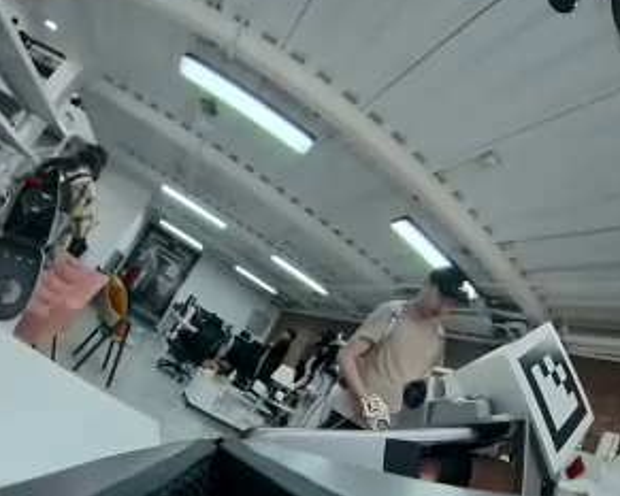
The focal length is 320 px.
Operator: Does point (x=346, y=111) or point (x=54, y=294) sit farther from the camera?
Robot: Point (x=346, y=111)
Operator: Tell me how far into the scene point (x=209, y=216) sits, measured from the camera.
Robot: 4.40 m
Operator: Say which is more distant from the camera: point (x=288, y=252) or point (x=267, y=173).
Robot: Point (x=288, y=252)
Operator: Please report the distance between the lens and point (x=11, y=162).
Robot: 2.35 m
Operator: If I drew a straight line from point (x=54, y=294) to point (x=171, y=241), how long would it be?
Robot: 2.64 m
